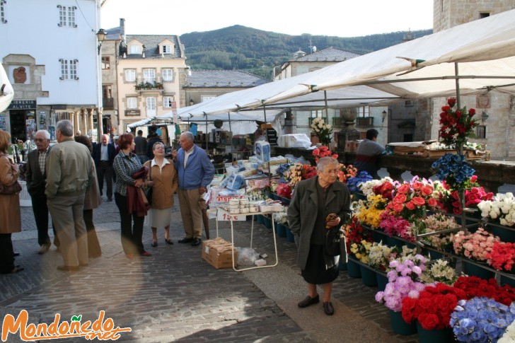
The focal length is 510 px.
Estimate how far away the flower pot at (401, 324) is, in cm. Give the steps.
Edge pixels: (390, 324), (416, 324)
Real size ~ 23.6 cm
Size in the image = 416 - 390 = 26 px
Depth = focal length * real size / size in the image = 510 * 23.6 / 26 = 462.9 cm
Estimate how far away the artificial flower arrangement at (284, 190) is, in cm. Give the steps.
Edge pixels: (276, 190), (292, 190)
Real size ~ 30.5 cm
Size in the image = 292 - 276 = 16 px
Depth = focal length * real size / size in the image = 510 * 30.5 / 16 = 972.2 cm
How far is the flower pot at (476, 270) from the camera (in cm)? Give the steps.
Edge pixels: (462, 266), (494, 277)
Real size ~ 33.5 cm
Size in the image = sqrt((494 - 462)**2 + (277 - 266)**2) = 34 px
Depth = focal length * real size / size in the image = 510 * 33.5 / 34 = 502.5 cm
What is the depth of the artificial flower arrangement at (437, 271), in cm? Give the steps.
Edge pixels: (420, 276), (458, 276)
Real size ~ 36.1 cm
Size in the image = 458 - 420 = 38 px
Depth = focal length * real size / size in the image = 510 * 36.1 / 38 = 484.5 cm
